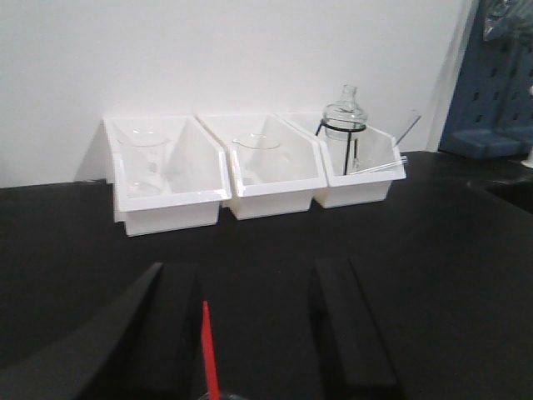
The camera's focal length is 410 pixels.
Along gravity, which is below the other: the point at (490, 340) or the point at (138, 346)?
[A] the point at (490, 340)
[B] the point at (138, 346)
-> [A]
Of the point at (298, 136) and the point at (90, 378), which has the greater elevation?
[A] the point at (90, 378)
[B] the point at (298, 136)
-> [A]
